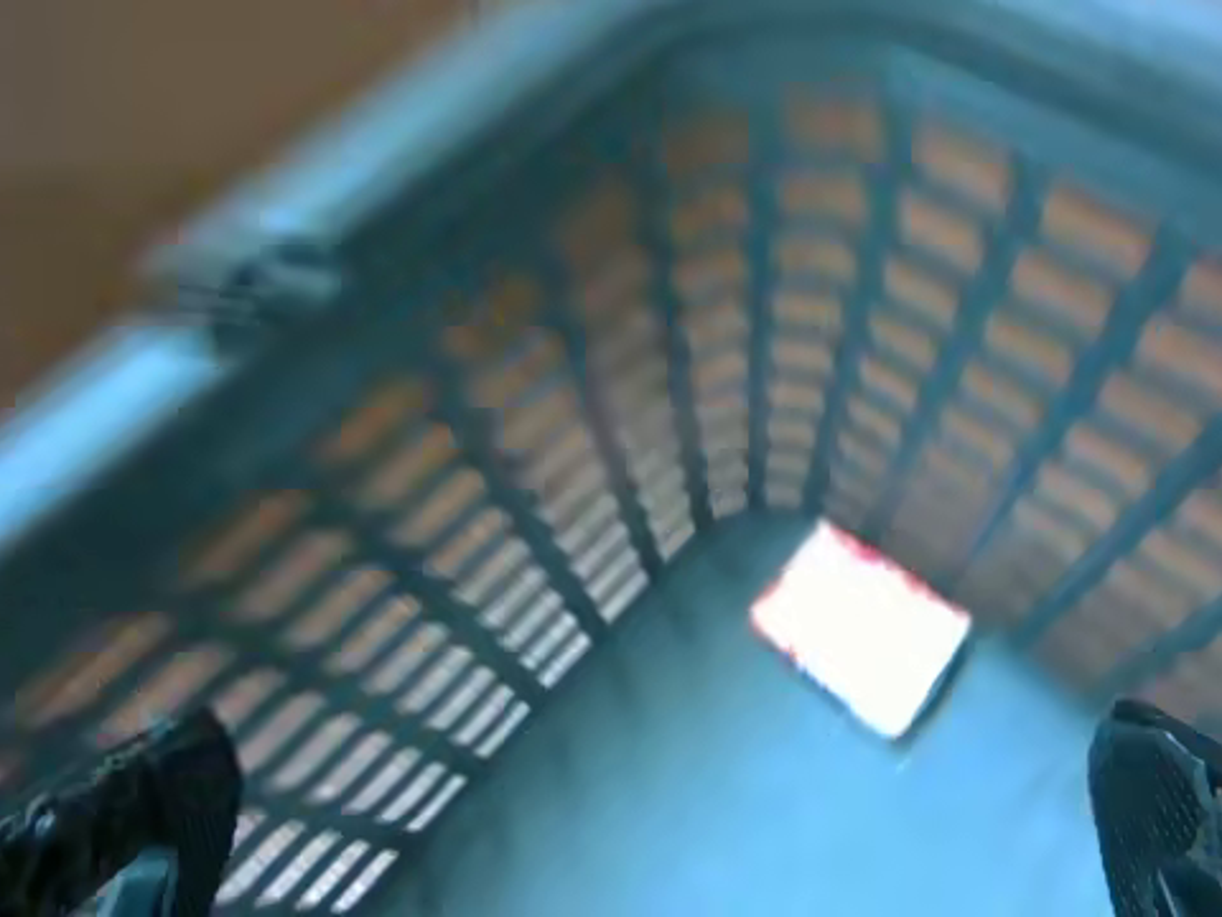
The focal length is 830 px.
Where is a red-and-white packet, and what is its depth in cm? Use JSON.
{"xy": [861, 625], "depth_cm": 33.6}
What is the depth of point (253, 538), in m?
0.180
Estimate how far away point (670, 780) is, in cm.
33.2
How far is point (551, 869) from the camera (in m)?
0.321
